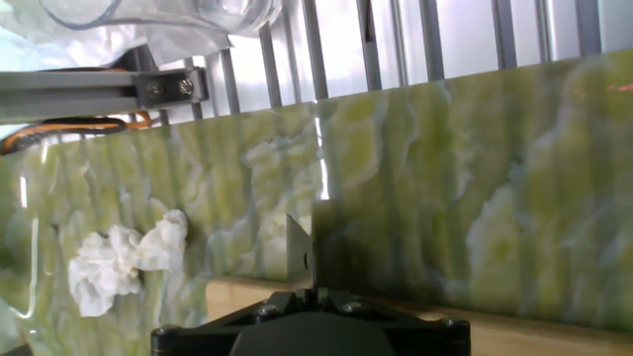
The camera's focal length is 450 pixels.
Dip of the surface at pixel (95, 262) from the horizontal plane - 3 deg
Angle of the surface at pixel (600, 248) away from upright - 90 deg
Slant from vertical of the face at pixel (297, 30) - 89 deg
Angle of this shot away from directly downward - 32 deg
